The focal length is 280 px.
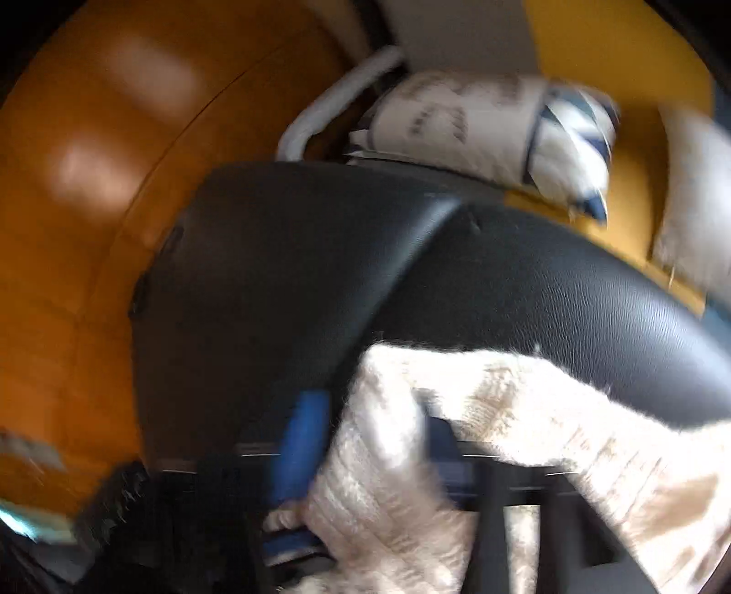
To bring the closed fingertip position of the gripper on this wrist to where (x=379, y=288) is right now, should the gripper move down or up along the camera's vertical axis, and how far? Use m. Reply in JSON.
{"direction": "up", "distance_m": 0.060}

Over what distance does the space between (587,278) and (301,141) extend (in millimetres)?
569

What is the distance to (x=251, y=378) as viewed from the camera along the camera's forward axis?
252mm

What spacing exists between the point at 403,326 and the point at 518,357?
0.080 m

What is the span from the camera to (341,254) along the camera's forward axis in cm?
24.7

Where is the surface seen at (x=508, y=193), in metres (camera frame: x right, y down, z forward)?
(0.211, -0.184, 0.341)

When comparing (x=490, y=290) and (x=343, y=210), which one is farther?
(x=343, y=210)

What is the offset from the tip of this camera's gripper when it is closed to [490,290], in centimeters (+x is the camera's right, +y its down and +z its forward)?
(8.1, -5.5, 3.8)

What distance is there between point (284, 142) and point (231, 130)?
0.484 metres

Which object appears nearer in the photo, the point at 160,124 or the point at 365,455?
the point at 365,455

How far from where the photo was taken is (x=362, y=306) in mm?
218

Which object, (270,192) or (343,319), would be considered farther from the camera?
(270,192)

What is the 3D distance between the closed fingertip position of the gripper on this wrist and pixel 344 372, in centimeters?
7.7

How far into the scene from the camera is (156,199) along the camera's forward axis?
682mm

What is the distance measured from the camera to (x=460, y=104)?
35.5 cm

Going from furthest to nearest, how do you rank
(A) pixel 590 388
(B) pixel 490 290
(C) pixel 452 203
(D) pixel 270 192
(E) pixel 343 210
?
(D) pixel 270 192, (E) pixel 343 210, (C) pixel 452 203, (B) pixel 490 290, (A) pixel 590 388

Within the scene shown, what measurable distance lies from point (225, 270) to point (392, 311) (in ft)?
0.898

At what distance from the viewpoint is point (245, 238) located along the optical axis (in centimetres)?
36.1

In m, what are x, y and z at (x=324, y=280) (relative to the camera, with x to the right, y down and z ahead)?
(-0.035, -0.034, 0.247)

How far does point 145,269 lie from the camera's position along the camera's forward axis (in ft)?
2.462

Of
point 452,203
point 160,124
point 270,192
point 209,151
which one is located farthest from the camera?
point 209,151

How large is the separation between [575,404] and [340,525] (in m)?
0.142

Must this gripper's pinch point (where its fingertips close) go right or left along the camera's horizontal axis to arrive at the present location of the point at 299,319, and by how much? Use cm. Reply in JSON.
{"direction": "left", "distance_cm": 5.8}

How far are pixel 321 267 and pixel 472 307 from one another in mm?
142

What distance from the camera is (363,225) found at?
0.246 metres

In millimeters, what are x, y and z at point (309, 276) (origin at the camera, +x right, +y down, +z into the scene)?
(-51, -41, 259)

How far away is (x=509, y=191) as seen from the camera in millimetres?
339
